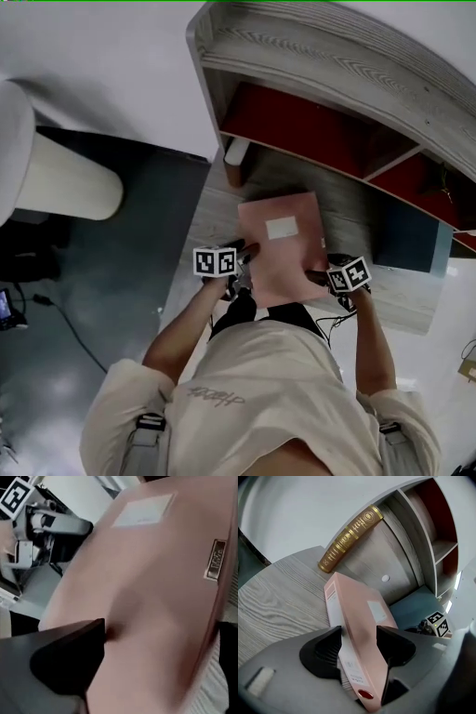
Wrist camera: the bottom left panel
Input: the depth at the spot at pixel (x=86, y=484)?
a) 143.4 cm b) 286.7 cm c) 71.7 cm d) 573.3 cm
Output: c
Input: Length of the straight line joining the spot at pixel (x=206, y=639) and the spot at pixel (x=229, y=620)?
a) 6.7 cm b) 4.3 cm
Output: a
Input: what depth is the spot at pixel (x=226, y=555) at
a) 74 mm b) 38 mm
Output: a
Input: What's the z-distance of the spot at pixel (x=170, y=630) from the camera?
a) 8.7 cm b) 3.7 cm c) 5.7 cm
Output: a
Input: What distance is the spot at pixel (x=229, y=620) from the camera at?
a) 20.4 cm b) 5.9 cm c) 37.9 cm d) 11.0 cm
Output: d
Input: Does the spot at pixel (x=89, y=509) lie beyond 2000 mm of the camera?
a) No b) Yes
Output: a
